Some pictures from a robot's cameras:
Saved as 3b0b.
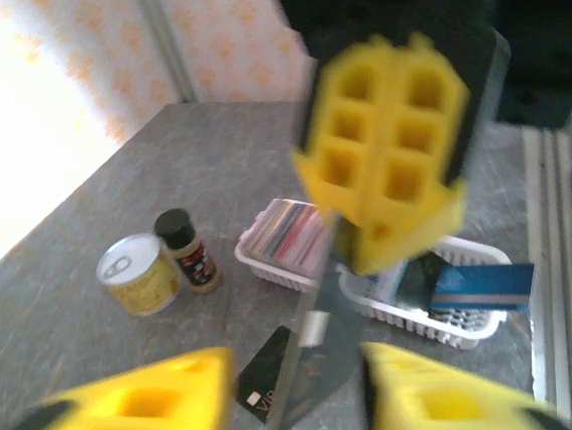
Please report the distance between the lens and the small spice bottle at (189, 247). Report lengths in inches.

16.5

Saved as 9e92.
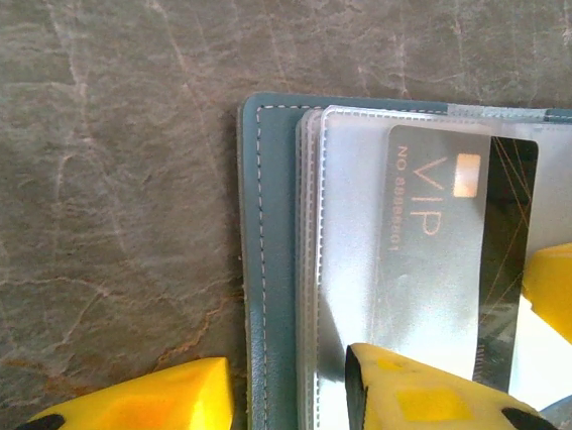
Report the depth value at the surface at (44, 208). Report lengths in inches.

2.9

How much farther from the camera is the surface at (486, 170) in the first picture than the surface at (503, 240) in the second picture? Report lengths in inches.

16.1

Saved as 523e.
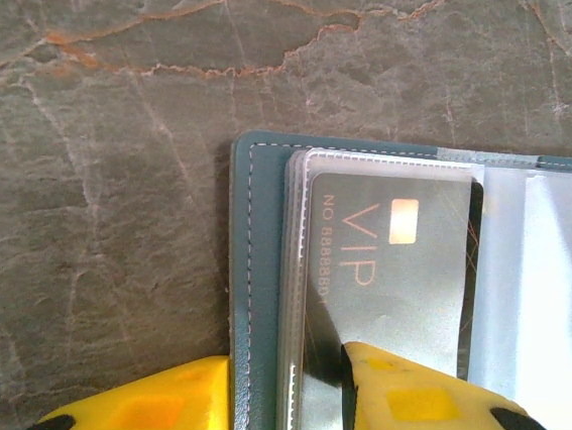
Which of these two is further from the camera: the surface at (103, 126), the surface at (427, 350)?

surface at (427, 350)

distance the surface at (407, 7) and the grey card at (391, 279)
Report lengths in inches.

3.0

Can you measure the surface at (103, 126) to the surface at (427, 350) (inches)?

3.8

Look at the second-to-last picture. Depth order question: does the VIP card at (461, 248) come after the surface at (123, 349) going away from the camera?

yes

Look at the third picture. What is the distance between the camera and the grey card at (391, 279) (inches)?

3.9

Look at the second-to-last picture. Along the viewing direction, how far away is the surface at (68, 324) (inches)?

3.0

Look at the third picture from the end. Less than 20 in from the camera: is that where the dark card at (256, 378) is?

yes

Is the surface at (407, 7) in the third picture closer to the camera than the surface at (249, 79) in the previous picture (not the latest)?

no

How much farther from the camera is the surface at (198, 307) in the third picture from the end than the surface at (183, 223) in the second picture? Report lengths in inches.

14.6

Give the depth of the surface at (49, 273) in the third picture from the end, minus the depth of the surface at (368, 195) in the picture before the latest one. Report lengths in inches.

18.2

